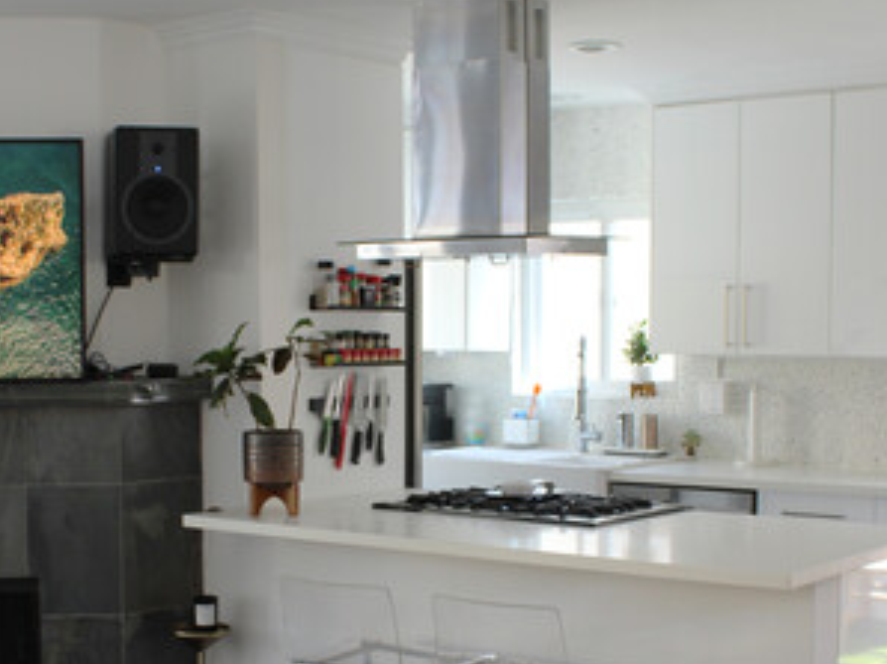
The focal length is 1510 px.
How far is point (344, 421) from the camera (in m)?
5.352
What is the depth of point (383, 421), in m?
5.523
